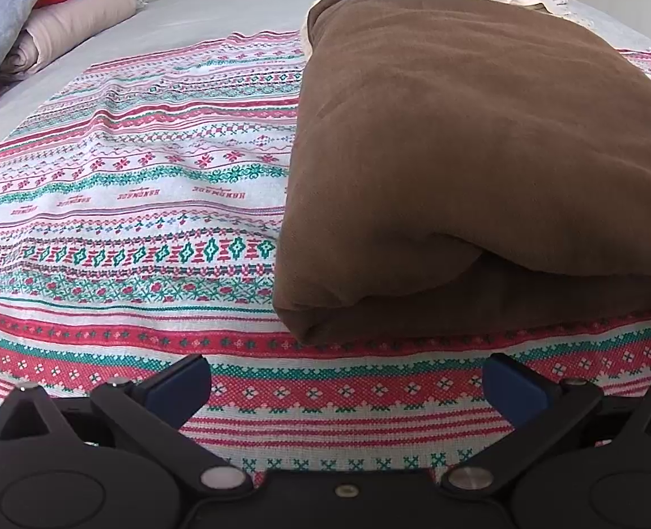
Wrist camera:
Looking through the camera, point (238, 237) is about 253 millimetres away.
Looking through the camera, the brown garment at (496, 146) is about 158 millimetres away.
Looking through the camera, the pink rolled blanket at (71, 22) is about 842 millimetres away.
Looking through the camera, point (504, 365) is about 119 millimetres away.
